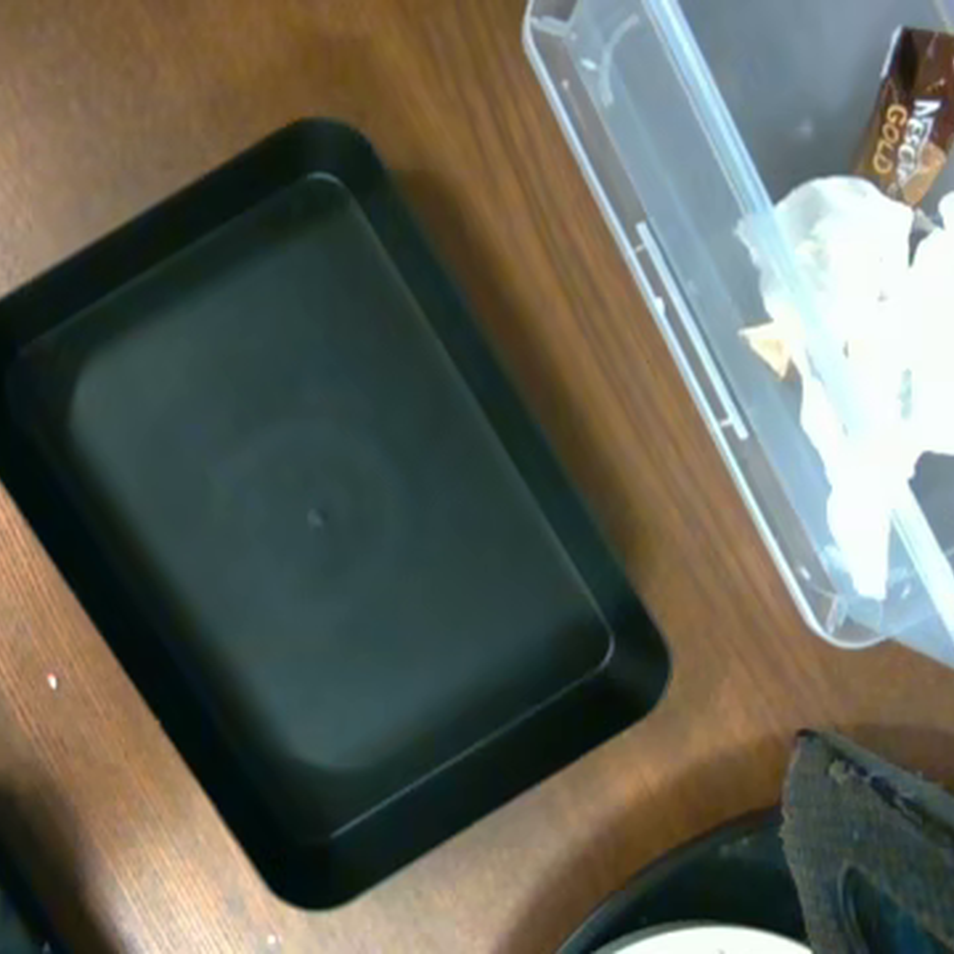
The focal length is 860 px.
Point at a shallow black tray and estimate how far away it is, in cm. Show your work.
Location: (245, 414)
Edge pixels: (130, 224), (489, 806)
Apparent size = √((489 − 130)² + (806 − 224)²) = 684 px
Actual size ≈ 28.4 cm
Depth = focal length × actual size ÷ apparent size = 860 × 28.4 ÷ 684 = 35.7 cm
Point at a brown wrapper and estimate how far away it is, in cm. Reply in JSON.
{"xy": [934, 64], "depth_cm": 35.5}
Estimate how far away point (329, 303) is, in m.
0.363
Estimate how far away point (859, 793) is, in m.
0.081
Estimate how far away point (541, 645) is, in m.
0.379
